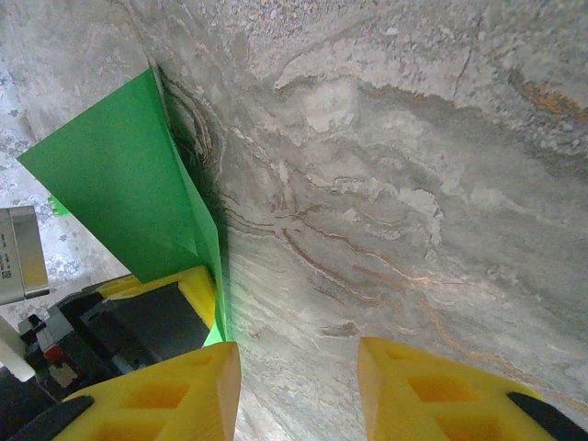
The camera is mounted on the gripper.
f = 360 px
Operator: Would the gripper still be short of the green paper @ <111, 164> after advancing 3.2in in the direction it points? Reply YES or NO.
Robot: YES
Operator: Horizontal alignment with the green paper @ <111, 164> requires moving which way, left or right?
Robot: left
